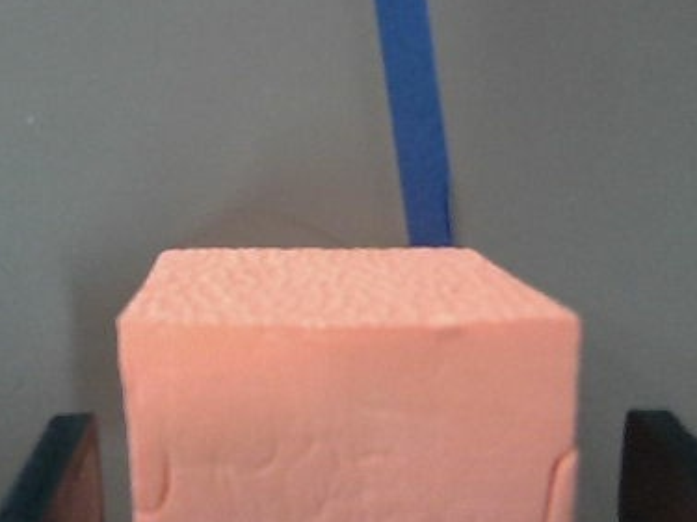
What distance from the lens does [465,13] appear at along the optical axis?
16.8cm

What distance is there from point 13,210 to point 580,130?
0.112 metres

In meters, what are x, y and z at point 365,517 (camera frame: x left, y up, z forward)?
(-0.002, -0.033, 0.113)

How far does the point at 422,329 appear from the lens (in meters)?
0.110

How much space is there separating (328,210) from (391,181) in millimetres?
14

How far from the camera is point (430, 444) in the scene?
0.112 metres

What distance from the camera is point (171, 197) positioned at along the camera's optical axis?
167 millimetres

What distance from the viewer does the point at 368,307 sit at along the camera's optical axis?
119 mm

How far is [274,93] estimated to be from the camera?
167 millimetres

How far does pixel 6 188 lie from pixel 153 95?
3.4 cm

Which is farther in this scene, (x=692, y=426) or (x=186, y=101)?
(x=692, y=426)

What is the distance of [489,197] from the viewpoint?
0.175 m

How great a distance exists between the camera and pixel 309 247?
0.172 meters

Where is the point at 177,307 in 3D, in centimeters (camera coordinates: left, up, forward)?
(2.3, -0.6, 11.6)

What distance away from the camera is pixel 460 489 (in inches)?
4.47

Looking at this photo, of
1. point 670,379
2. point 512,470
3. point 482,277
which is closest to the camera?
point 512,470

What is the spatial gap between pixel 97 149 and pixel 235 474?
0.080 meters

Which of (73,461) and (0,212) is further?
(0,212)

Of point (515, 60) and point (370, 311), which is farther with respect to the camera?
point (515, 60)

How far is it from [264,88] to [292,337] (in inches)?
2.86

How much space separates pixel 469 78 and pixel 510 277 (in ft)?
0.162

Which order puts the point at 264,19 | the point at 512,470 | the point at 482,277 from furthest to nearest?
the point at 264,19
the point at 482,277
the point at 512,470

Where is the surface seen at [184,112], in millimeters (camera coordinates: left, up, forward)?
(31, 29, 165)
